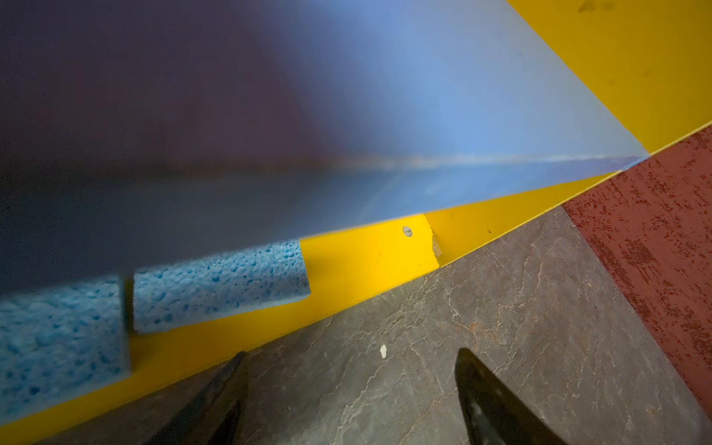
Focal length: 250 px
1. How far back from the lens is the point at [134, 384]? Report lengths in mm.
The estimated depth of the point at [134, 384] from the camera is 101 mm.
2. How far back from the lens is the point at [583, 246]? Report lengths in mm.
The picture puts the point at [583, 246] at a depth of 399 mm.
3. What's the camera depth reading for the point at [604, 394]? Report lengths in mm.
By my estimate, the point at [604, 394] is 256 mm from the camera.
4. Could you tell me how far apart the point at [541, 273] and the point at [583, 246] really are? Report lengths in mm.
Going straight from the point at [541, 273] to the point at [583, 246] covers 166 mm.
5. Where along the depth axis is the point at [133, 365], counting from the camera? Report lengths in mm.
The point at [133, 365] lies at roughly 102 mm from the camera.
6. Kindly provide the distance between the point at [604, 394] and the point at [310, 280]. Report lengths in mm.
From the point at [604, 394] to the point at [310, 280] it is 329 mm.
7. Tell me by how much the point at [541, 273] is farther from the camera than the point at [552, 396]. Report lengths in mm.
How much farther the point at [541, 273] is than the point at [552, 396] from the camera: 86 mm.
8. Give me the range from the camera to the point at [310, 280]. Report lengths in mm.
The range from the camera to the point at [310, 280] is 152 mm.
